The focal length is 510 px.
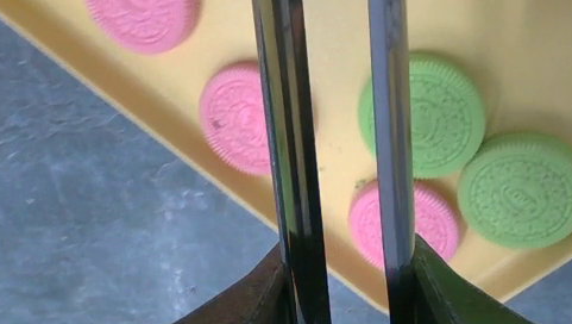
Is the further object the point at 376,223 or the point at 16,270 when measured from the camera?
the point at 16,270

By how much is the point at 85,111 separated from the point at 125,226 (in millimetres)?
64

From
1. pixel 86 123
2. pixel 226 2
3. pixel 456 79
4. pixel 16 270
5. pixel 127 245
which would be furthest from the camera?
pixel 16 270

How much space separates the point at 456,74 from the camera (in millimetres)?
159

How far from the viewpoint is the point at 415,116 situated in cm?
17.1

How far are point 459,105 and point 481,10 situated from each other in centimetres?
3.0

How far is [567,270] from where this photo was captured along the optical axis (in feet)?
0.618

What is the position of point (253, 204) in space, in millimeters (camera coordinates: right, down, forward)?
(-12, 18, 216)

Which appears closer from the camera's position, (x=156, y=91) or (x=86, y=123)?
(x=156, y=91)

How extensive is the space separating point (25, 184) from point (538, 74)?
25.5 centimetres

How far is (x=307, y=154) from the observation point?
10.7cm

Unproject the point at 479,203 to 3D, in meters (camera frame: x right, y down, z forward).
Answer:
(0.070, 0.015, 0.177)

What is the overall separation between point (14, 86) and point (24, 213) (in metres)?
0.081

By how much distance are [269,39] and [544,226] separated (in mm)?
126

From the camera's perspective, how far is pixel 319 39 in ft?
0.594

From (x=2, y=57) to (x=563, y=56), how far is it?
233 mm

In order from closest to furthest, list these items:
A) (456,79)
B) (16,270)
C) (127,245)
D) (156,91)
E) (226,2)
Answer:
(456,79)
(226,2)
(156,91)
(127,245)
(16,270)

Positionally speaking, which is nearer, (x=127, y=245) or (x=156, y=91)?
(x=156, y=91)

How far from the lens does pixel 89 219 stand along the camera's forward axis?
283mm

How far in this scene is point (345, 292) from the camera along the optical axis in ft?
0.787

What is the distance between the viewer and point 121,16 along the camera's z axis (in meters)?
0.201

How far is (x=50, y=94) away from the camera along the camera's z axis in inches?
9.79

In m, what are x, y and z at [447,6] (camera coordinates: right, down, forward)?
(0.051, -0.049, 0.158)
